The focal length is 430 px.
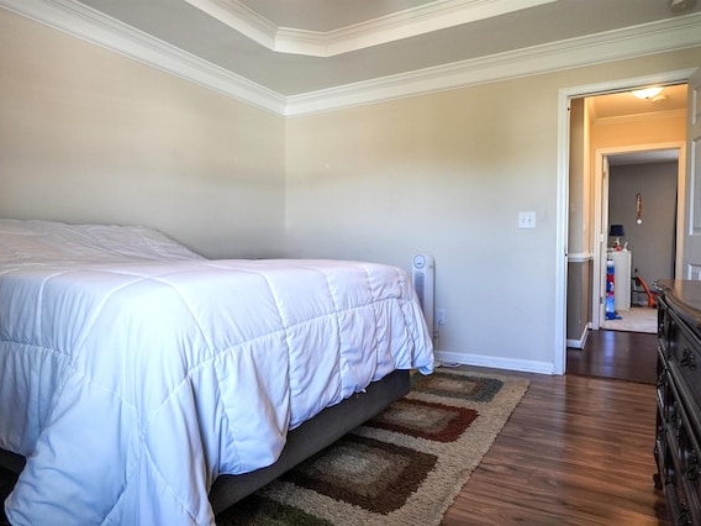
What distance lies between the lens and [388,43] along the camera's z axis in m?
3.03

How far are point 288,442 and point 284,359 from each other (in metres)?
0.34

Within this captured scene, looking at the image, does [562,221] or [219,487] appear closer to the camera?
[219,487]

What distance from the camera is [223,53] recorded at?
3.20 m

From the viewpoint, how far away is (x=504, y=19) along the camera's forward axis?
2.66 metres

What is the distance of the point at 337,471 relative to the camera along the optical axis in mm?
1753

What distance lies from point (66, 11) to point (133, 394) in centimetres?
256

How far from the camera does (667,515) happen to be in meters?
1.45

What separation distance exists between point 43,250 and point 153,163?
120 centimetres

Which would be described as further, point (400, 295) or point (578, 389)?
point (578, 389)

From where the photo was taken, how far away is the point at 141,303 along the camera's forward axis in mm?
1065

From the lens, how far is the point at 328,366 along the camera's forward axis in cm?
151

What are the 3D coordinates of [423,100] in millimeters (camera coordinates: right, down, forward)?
(601, -1326, 3543)

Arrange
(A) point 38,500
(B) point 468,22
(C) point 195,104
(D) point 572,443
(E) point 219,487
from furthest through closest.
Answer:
(C) point 195,104 → (B) point 468,22 → (D) point 572,443 → (E) point 219,487 → (A) point 38,500

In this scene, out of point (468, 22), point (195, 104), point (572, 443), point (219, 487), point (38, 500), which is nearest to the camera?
point (38, 500)

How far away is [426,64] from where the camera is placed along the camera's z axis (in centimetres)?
337

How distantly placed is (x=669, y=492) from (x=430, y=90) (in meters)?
3.07

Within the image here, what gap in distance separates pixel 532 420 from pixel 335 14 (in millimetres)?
2759

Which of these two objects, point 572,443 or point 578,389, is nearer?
point 572,443

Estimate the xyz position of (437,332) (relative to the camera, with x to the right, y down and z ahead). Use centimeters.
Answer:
(71, 56, 351)

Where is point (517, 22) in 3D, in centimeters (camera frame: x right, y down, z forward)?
(105, -151, 271)

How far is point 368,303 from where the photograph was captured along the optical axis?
5.86 ft

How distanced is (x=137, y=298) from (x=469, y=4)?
2.64m
